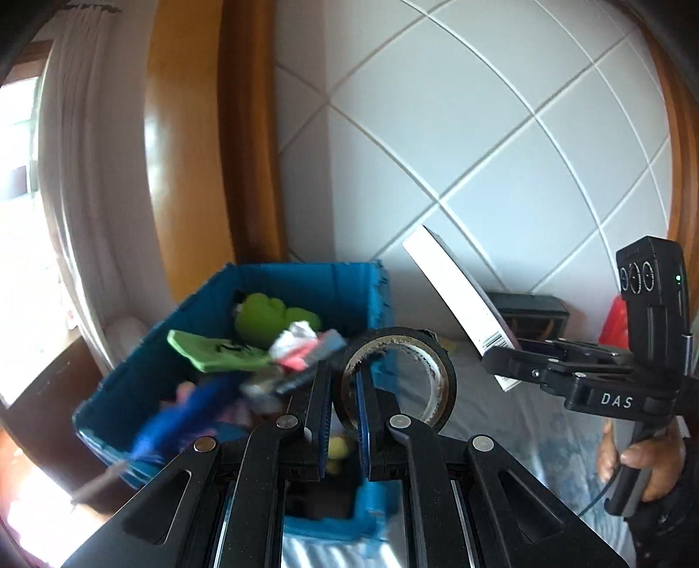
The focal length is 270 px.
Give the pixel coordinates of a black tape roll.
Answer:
(441, 372)

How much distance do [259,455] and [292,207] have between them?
769mm

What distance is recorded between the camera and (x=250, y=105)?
0.53 meters

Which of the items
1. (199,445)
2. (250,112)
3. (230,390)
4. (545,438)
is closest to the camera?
(199,445)

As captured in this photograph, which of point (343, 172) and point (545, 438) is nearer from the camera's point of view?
point (545, 438)

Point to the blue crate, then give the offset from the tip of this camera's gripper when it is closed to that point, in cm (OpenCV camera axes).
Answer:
(376, 297), offset (5.6, -3.7, 34.6)

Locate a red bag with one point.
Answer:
(616, 323)

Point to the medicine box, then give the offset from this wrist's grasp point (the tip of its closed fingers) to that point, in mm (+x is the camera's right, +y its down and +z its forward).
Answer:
(459, 302), offset (79, -33, 44)

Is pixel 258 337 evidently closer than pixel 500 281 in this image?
Yes

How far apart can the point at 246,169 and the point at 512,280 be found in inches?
33.06

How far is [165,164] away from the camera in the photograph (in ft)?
1.91

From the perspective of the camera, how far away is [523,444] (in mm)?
454

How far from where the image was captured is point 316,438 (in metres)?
0.07

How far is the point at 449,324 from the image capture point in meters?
0.84

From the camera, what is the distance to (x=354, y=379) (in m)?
0.12

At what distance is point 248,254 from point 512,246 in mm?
777

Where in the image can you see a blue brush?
(188, 415)

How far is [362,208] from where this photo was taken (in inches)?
28.49

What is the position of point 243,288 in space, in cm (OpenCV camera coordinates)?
(-27.5, -3.0, 70.1)

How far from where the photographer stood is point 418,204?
0.69 metres

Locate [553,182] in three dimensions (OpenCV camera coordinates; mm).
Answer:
(618, -343, 562)

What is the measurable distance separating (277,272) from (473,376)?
0.61 m
